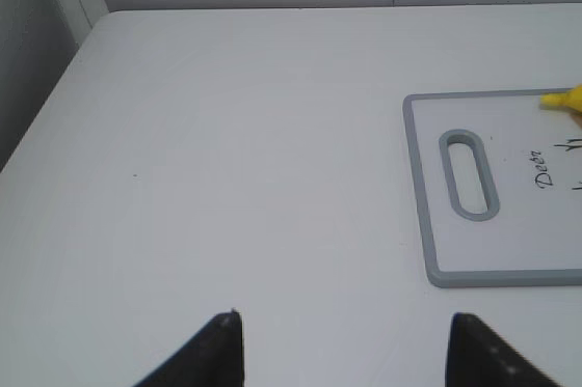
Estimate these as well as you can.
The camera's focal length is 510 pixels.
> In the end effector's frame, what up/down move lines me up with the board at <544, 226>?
It's 8.0 centimetres down.
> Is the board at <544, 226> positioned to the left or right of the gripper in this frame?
Right for the board at <544, 226>.
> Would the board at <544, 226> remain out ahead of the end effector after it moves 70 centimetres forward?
no
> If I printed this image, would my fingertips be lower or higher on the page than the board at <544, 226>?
The fingertips are lower in the image.
